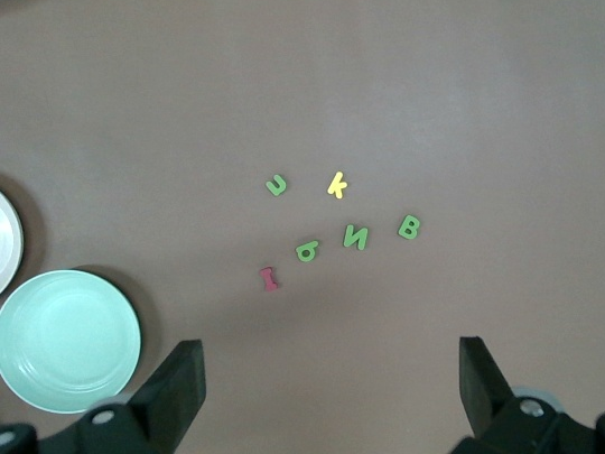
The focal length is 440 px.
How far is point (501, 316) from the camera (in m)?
0.622
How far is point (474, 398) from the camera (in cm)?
12.8
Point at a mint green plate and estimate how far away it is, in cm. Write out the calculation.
Pixel: (71, 341)
Edge pixels: (70, 270), (70, 413)
Size in the image = 413 − 270 = 143 px
Real size ≈ 19.9 cm
Depth = focal length × real size / size in the image = 440 × 19.9 / 143 = 61.2 cm
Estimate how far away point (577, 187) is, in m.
0.619
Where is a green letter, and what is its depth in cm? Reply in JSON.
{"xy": [362, 234], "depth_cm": 61.2}
